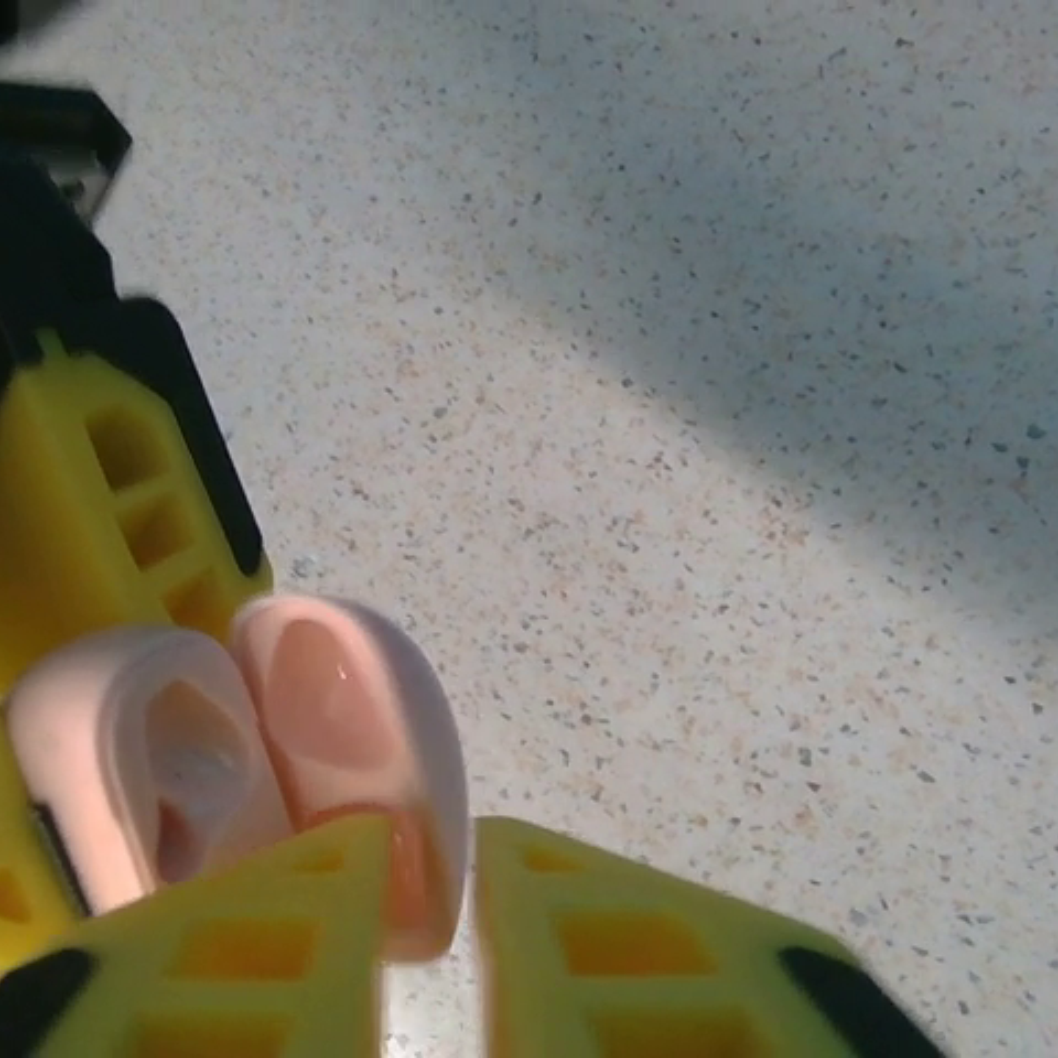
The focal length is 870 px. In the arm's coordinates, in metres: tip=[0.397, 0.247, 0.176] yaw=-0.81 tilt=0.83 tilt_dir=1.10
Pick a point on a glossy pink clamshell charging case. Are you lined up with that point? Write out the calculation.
Glossy pink clamshell charging case: at (349, 695)
Going straight down, the gripper lands at: (430, 858)
Gap right in the image: about -0.008 m
Gap up in the image: about 0.017 m
Image right, in the arm's axes = (cos(yaw), sin(yaw)) = (cos(-0.81), sin(-0.81)) = (0.689, -0.724)
Image up, in the arm's axes = (-sin(yaw), cos(yaw)) = (0.724, 0.689)
Move = gap right * image right + gap up * image up = -0.008 * (0.689, -0.724) + 0.017 * (0.724, 0.689) = (0.007, 0.018) m
Goal = tip + move = (0.397, 0.247) + (0.007, 0.018) = (0.404, 0.265) m
Length of the move = sqrt(0.007^2 + 0.018^2) = 0.019 m
Lined up (within 0.02 m)? 0.019 < 0.02, so yes
